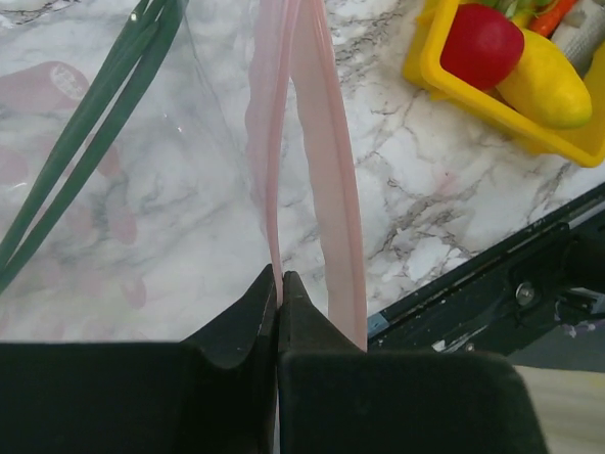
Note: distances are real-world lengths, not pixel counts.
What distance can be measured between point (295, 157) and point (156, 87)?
0.425 ft

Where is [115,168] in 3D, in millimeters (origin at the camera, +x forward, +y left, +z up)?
(313, 148, 46)

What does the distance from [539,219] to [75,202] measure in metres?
0.503

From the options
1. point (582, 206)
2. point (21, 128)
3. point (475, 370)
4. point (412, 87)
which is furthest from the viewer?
point (582, 206)

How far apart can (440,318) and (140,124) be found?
0.372m

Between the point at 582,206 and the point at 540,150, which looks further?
the point at 582,206

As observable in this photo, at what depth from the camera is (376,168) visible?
39.7 centimetres

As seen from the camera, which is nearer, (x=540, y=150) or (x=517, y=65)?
(x=517, y=65)

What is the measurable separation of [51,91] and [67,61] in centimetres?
2.5

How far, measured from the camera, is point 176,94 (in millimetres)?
321

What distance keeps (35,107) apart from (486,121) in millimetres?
423

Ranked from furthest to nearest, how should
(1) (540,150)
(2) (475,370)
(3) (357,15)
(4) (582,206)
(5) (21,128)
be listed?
1. (4) (582,206)
2. (1) (540,150)
3. (3) (357,15)
4. (5) (21,128)
5. (2) (475,370)

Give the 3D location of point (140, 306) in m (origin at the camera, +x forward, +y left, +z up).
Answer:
(0.338, 0.138, -0.068)

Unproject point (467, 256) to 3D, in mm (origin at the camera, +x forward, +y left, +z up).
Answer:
(459, -189, -33)

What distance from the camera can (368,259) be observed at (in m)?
0.412

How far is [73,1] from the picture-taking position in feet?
0.936

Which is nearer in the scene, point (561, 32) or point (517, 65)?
point (517, 65)

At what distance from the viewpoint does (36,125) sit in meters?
0.289

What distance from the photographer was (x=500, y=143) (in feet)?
1.472

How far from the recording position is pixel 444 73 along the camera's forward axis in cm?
33.5

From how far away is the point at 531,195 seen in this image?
48.0 centimetres

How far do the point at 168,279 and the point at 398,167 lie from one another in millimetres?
245

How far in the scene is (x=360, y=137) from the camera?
38.6 cm
